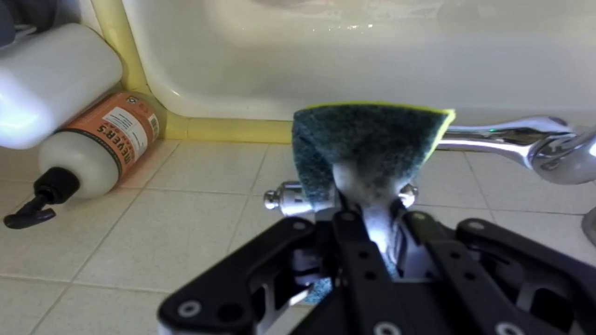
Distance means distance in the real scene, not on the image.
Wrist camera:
How far is the point at (190,117) located from the point at (388,183)?
32.7 centimeters
How far does the camera sit from the point at (350,224)?
12.3 centimeters
Is the camera closer to the point at (365,201) than to the point at (491,46)? (Y/N)
Y
Which is closer to the camera if you compare the point at (388,183) and the point at (190,117)?
The point at (388,183)
Which is nearer to the camera, would you say: the point at (447,169) or the point at (318,68)?
The point at (447,169)
